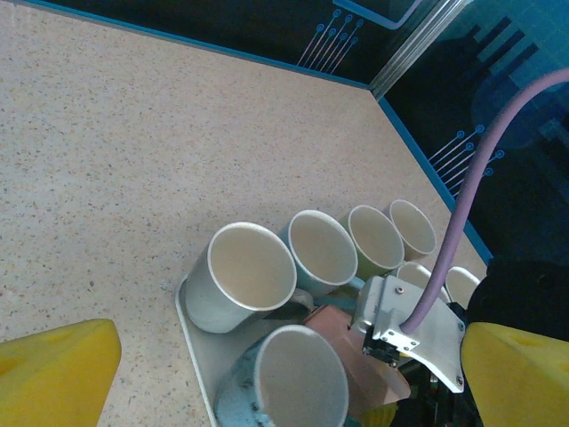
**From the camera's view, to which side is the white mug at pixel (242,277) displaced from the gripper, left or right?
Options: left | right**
left

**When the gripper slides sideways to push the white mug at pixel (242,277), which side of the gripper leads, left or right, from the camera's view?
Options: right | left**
left

